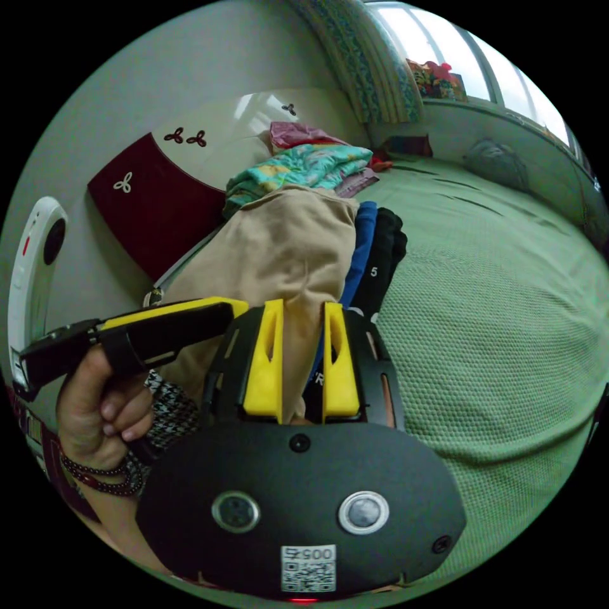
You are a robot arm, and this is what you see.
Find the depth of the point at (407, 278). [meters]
0.276 meters
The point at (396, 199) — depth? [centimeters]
48.4 centimeters
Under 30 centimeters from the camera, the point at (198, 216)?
No
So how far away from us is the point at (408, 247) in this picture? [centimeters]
32.8 centimeters
